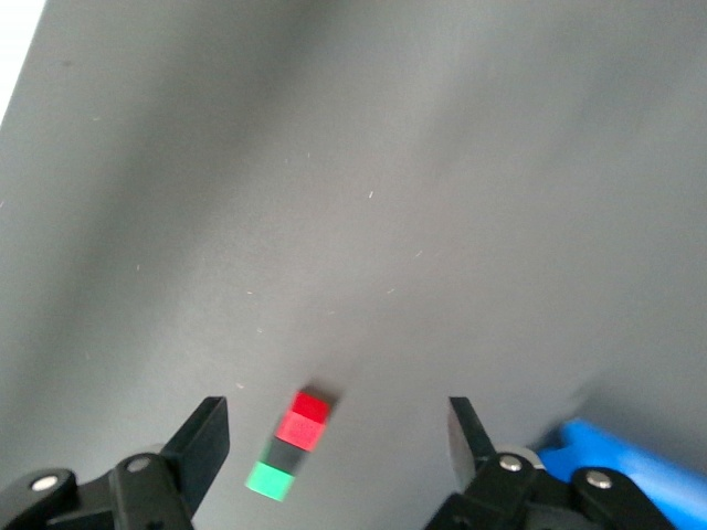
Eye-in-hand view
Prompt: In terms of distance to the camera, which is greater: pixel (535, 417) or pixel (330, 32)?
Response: pixel (535, 417)

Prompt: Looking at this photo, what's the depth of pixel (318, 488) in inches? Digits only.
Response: 18

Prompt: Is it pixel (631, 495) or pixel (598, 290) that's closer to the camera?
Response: pixel (631, 495)

